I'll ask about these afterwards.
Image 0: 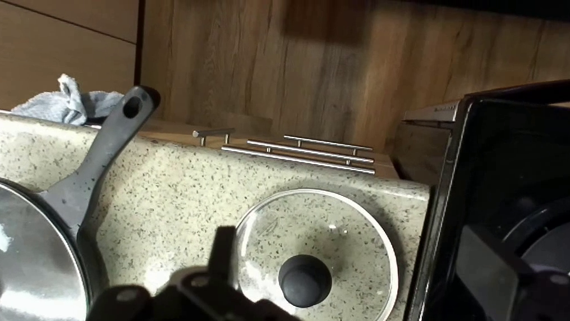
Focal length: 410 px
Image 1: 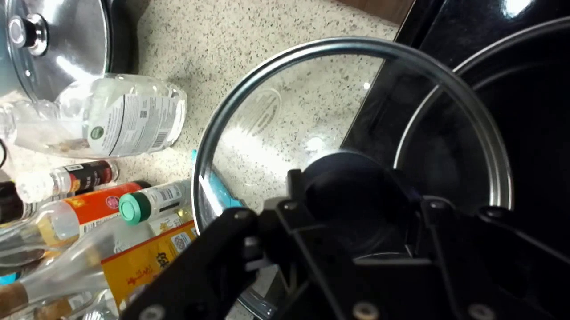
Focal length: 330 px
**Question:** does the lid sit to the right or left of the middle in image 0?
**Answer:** left

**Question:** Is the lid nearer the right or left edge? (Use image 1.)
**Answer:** left

